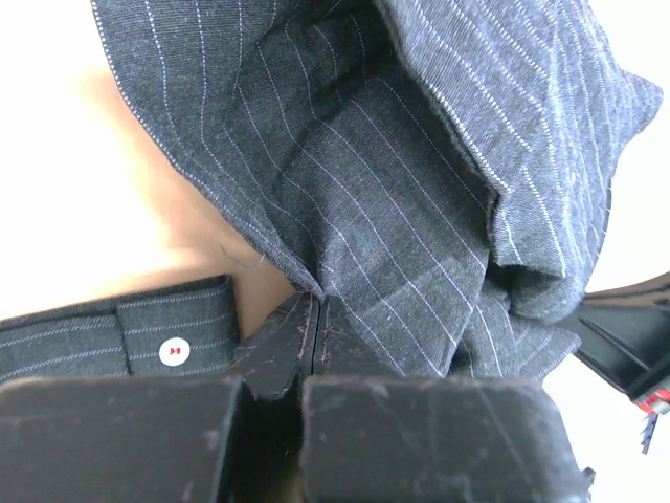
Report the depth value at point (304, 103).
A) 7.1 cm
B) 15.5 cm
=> B
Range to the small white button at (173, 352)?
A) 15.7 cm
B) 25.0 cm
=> A
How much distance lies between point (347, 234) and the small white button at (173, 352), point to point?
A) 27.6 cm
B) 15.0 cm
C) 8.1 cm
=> C
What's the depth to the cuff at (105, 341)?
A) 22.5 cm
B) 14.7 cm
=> B
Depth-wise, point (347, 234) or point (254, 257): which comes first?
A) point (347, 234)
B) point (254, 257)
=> A
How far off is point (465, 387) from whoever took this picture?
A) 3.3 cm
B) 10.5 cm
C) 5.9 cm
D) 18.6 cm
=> A
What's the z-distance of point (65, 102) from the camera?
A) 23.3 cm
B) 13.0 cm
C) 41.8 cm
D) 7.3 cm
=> B
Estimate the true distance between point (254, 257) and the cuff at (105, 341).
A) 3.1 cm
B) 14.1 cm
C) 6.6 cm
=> C
